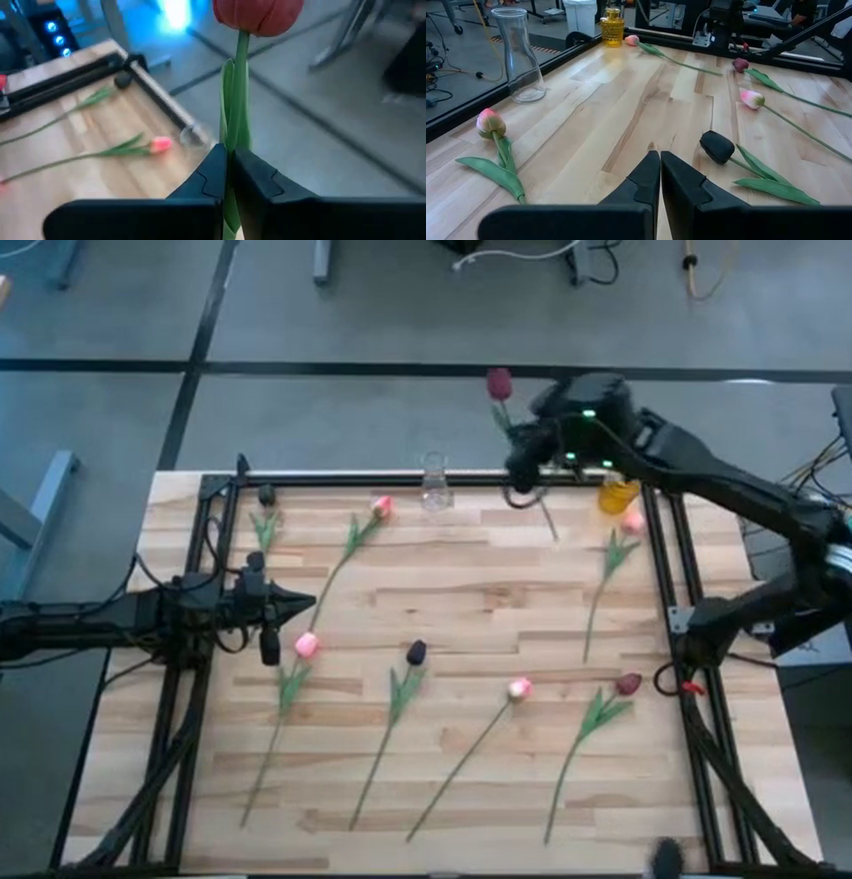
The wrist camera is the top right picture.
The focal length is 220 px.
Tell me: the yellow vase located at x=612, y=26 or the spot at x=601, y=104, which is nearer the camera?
The spot at x=601, y=104.
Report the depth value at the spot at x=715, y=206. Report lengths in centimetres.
5.6 cm.
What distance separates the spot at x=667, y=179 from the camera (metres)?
0.087 m.
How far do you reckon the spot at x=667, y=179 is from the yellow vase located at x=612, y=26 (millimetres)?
627 mm.
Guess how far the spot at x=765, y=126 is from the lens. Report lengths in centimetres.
37.8 cm.
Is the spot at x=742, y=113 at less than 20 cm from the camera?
No.
